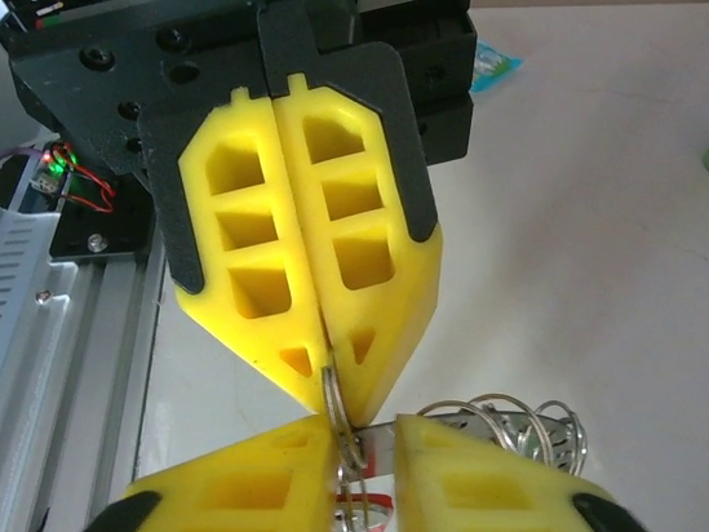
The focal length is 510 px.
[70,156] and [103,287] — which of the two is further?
[70,156]

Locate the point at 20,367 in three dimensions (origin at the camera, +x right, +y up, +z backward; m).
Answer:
(-0.211, -0.064, -0.320)

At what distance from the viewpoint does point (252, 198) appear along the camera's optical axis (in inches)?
3.65

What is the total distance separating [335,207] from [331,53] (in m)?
0.030

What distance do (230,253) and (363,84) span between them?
0.133 ft

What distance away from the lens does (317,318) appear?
0.091 m

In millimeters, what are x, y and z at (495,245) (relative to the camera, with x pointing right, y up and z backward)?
(108, 15, -387)

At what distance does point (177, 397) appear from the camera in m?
0.312

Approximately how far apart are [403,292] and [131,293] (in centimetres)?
31.4

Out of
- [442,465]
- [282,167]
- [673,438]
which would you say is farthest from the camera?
[673,438]

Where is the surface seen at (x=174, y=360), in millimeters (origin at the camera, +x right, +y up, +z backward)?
(-115, -61, -326)

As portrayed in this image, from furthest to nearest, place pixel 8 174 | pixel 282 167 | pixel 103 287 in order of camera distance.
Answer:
pixel 8 174 > pixel 103 287 > pixel 282 167

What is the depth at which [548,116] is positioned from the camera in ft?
1.593

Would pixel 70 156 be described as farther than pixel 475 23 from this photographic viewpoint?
No

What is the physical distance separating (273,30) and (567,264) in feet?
1.091

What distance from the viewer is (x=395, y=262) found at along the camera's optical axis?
9.2 centimetres

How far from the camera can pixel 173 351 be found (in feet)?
1.084

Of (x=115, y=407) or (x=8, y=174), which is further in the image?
(x=8, y=174)

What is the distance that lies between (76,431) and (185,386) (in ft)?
0.212

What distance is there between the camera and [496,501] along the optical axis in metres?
0.072

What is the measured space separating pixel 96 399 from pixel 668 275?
403mm

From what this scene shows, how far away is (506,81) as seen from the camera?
520 mm

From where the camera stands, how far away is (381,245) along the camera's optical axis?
0.310 feet
